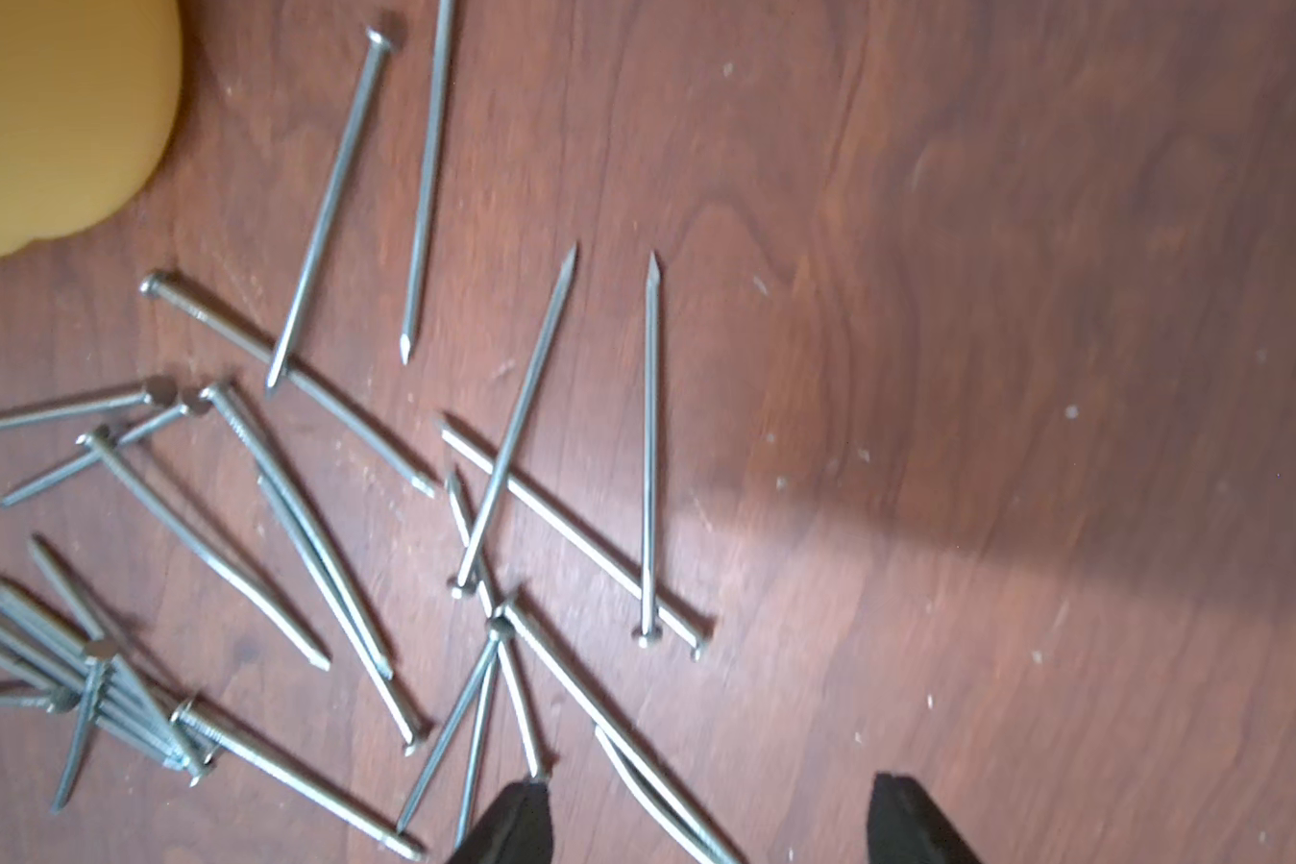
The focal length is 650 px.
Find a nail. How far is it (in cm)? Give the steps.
Pixel: (377, 40)
Endpoints: (280, 381), (381, 33)
Size in the image = √((381 - 280)² + (381 - 33)²) = 362 px
True size ≈ 6.9 cm
Distance = focal length × true size / size in the image = 650 × 6.9 / 362 = 12.4 cm
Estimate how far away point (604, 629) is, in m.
0.146
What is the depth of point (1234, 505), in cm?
11.9
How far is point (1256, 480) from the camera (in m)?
0.117
